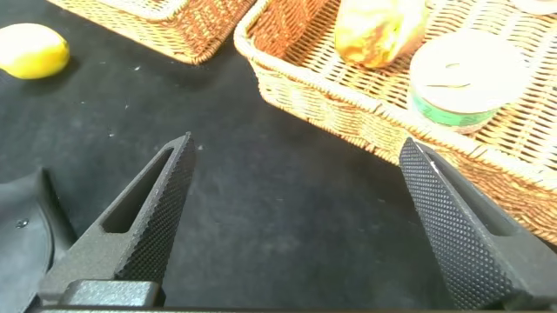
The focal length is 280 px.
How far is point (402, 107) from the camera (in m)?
0.233
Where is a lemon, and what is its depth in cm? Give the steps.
Position in the image: (33, 46)
Opposite edges: (34, 24), (34, 78)
Size in the image = 78 - 24 = 54 px
True size ~ 6.7 cm
Depth = focal length * true size / size in the image = 280 * 6.7 / 54 = 34.7 cm
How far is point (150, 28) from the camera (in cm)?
30.9
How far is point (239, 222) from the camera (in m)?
0.234
